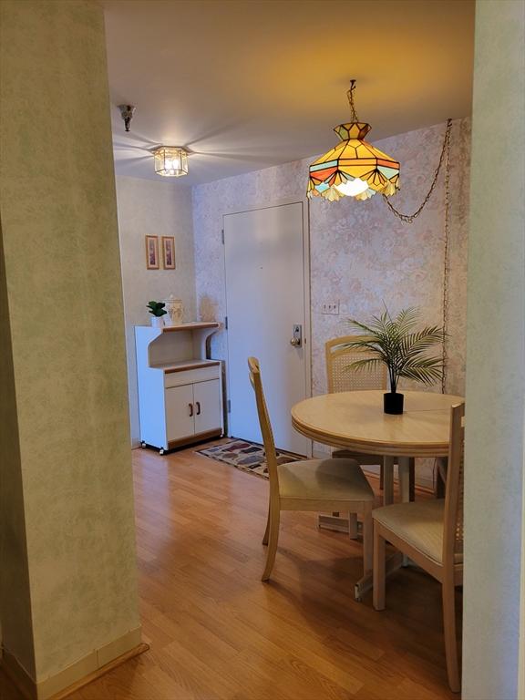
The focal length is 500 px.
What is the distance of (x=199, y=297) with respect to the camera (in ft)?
16.3

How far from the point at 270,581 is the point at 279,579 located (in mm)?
49

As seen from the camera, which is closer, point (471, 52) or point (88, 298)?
point (88, 298)

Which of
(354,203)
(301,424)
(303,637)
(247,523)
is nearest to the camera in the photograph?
(303,637)

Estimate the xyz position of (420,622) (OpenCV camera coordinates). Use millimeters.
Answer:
(662, 1139, 2109)

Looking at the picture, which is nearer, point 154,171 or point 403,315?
point 403,315

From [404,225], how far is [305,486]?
1.95 metres

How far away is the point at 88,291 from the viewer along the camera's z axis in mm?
1743

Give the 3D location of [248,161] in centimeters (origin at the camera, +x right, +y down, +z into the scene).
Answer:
(-11, -146, 391)

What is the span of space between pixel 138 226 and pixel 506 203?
3.92 metres

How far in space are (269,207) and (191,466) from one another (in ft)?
7.24

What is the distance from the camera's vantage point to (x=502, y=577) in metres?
0.99

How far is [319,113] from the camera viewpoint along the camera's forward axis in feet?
9.36

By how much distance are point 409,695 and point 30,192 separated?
2084mm

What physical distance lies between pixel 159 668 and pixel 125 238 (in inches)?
133

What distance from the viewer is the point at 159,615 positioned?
2178mm

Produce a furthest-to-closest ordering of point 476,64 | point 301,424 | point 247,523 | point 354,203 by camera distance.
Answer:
point 354,203, point 247,523, point 301,424, point 476,64

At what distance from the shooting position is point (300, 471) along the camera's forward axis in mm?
2539

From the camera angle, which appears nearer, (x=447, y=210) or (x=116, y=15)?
(x=116, y=15)

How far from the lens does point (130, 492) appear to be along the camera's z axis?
1919mm

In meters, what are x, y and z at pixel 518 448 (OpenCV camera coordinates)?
(0.47, 0.18, 0.93)

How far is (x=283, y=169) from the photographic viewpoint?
406 centimetres

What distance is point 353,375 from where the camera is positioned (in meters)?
3.29
